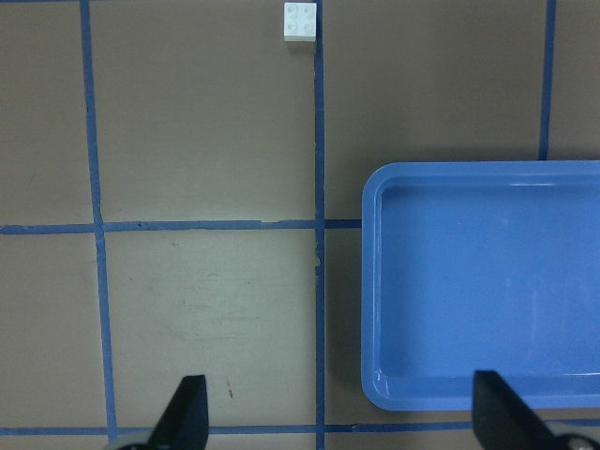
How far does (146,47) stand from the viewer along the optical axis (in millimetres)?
450

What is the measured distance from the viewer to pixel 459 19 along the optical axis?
0.447 m

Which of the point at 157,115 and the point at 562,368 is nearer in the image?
the point at 157,115

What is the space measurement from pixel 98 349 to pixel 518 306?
18.64 inches

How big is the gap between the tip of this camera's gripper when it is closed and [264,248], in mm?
323

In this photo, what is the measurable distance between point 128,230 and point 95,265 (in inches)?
2.20

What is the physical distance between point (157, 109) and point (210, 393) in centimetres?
32.1

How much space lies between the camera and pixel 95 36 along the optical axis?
0.448 m

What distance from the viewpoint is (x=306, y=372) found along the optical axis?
1.625ft

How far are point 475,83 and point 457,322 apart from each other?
0.259 meters

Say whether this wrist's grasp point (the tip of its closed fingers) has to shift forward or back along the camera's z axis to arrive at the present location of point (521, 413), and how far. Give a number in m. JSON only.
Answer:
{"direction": "back", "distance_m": 0.044}

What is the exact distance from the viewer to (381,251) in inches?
18.69

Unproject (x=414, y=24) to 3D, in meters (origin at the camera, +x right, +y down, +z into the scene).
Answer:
(0.116, -0.208, 0.448)

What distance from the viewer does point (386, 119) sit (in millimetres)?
460

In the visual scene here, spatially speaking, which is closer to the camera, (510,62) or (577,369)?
(510,62)

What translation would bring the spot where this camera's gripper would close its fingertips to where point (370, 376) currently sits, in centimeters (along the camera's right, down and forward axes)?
(6.1, 10.3, 30.5)

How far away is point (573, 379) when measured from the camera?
49.0 centimetres

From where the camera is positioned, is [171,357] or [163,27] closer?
[163,27]

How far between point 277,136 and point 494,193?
24.1 cm

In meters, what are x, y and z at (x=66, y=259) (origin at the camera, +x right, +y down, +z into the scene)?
(-0.260, 0.036, 0.478)

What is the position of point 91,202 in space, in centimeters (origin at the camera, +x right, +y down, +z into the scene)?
(-22.8, -2.6, 47.0)

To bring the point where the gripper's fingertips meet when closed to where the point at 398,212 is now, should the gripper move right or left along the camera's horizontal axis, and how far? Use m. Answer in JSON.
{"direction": "right", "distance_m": 0.092}

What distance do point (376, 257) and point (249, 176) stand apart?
0.162 metres

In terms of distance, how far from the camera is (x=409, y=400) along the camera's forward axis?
472 mm

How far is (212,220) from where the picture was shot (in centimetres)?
47.3
